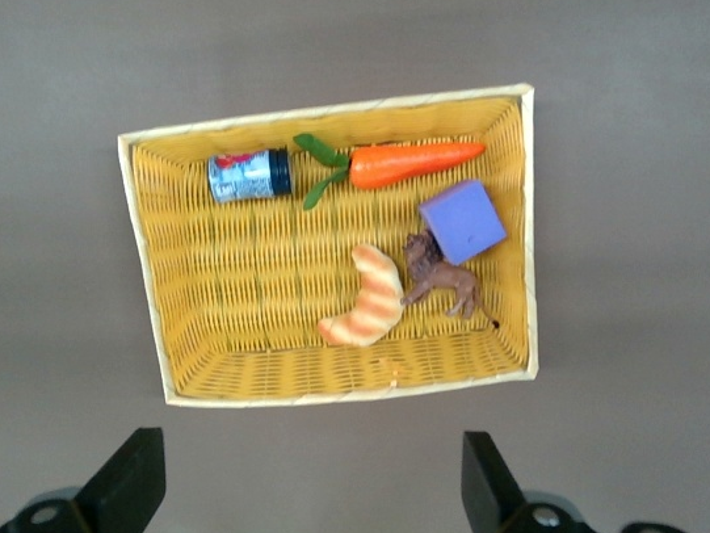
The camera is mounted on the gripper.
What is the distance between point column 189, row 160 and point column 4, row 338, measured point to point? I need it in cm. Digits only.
30.4
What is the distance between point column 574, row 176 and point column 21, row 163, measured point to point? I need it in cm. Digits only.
59.0
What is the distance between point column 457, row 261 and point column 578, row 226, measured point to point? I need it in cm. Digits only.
16.0
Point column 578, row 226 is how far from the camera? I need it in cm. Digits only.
55.2
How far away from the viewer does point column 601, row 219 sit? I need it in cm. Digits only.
55.0
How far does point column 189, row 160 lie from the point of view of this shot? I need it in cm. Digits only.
51.9
